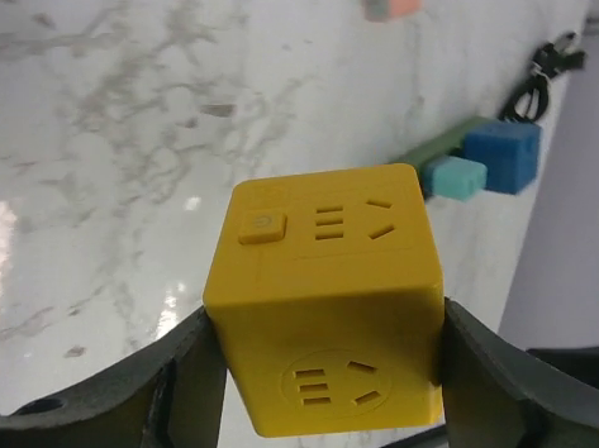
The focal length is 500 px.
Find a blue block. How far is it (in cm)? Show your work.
Pixel: (505, 147)
Edge pixels: (462, 153), (538, 160)
Apparent size = √((538 − 462)² + (160 − 153)²) = 76 px
Actual size ≈ 7.8 cm
Distance from the camera = focal length × actual size / apparent size = 500 × 7.8 / 76 = 51.3 cm
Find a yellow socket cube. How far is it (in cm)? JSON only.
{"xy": [326, 308], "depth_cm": 11.8}
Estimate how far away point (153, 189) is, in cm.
29.4
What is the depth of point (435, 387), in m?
0.14
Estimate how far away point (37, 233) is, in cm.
25.0
